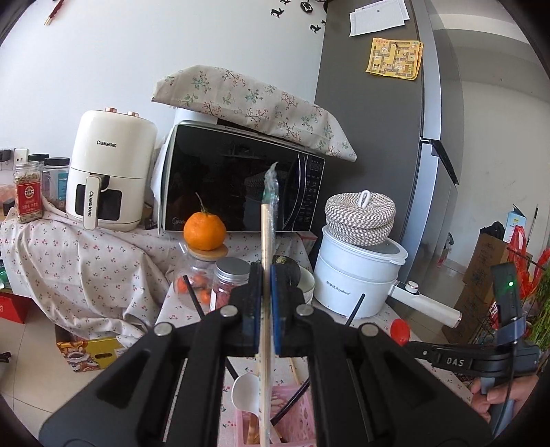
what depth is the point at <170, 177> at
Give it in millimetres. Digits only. 414
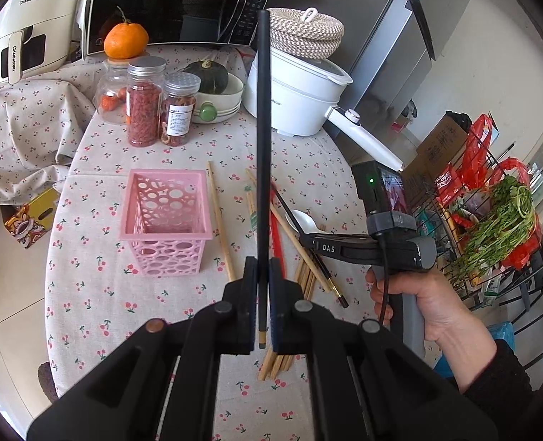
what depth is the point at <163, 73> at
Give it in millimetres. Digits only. 233
